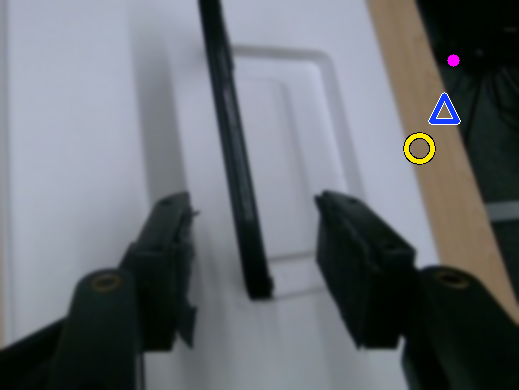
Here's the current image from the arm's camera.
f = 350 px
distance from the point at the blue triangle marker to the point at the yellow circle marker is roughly 0.07 m
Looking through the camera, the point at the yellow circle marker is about 0.38 m away.
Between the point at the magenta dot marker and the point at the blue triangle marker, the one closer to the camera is the point at the blue triangle marker.
